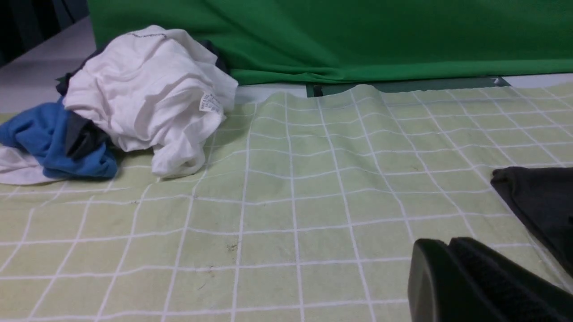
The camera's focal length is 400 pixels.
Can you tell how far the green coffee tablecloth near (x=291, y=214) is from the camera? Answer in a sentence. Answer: Measured from the camera, the green coffee tablecloth near (x=291, y=214) is 366 mm away.
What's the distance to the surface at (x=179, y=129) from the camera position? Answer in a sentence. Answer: Measured from the camera, the surface at (x=179, y=129) is 429 mm away.
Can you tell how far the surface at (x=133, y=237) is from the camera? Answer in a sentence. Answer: The surface at (x=133, y=237) lies at roughly 344 mm from the camera.
